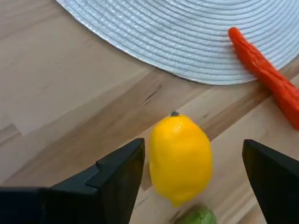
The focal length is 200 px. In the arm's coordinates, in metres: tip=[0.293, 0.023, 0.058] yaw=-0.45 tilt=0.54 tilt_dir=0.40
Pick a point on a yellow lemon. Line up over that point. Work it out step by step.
Yellow lemon: at (179, 158)
Spot straight below the gripper: (180, 144)
Gap right in the image ≈ -0.001 m
Gap up in the image ≈ -0.009 m
Image right, in the arm's axes = (cos(yaw), sin(yaw)) = (cos(-0.45), sin(-0.45)) = (0.900, -0.435)
Image up, in the arm's axes = (-sin(yaw), cos(yaw)) = (0.435, 0.900)
Move = gap right × image right + gap up × image up = -0.001 × (0.900, -0.435) + (-0.009) × (0.435, 0.900) = (-0.005, -0.008) m
Goal = tip + move = (0.293, 0.023) + (-0.005, -0.008) = (0.288, 0.015) m
Distance to move = √((-0.005)² + (-0.008)²) = 0.009 m
Lined up before moving (within 0.02 m)? 0.009 < 0.02, so yes
